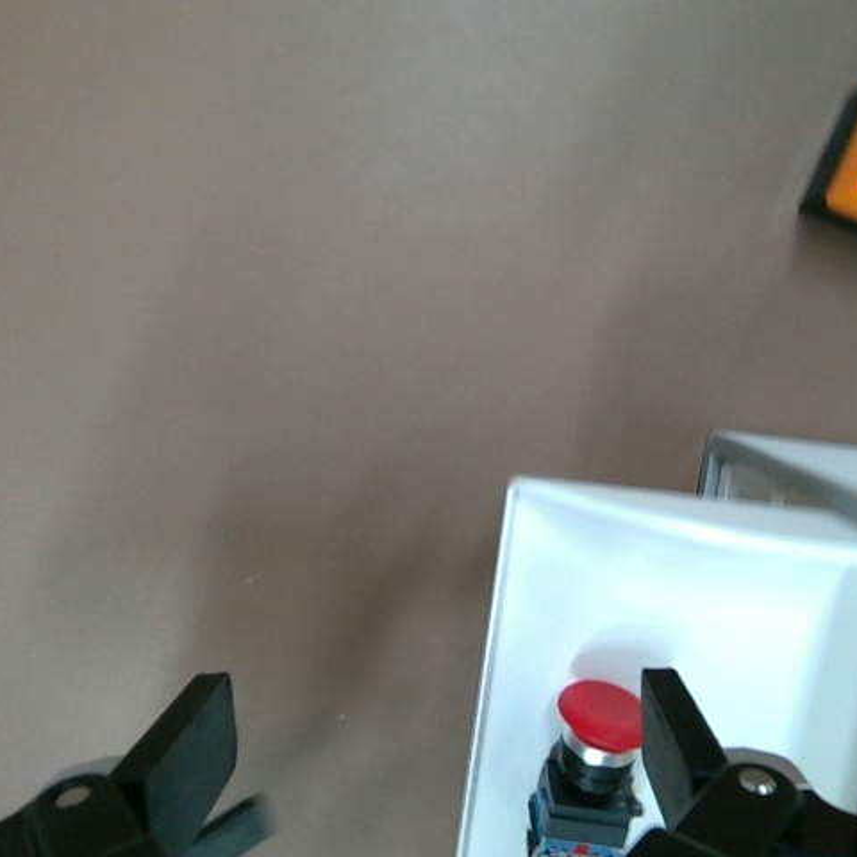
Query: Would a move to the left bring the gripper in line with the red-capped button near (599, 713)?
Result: Nope
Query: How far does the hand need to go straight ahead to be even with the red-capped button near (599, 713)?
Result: 9.5 cm
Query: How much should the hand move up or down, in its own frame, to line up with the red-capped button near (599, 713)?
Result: Down 6.1 cm
